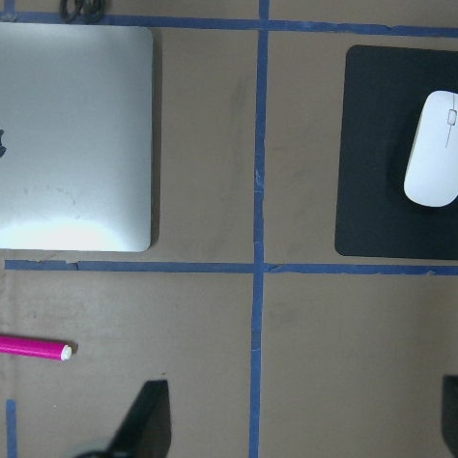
How far does the mouse sit to either side of the jaws in centimeters? -> From here, 15.8 centimetres right.
my fingertips and the notebook at pixel (x=56, y=96), less than 80 centimetres apart? -> Yep.
How far must the fingertips go to be at the pen in centimeters? -> The pen is 39.4 centimetres away.
From the gripper's perspective, how far above or below its aim is the mouse in centimeters? -> Target offset 11.7 centimetres up.
